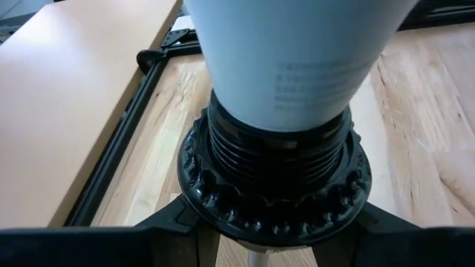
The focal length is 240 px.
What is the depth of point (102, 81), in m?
0.588
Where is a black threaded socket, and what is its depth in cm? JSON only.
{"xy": [274, 170], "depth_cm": 6.3}
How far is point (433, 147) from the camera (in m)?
0.308
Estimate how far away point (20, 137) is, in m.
0.543
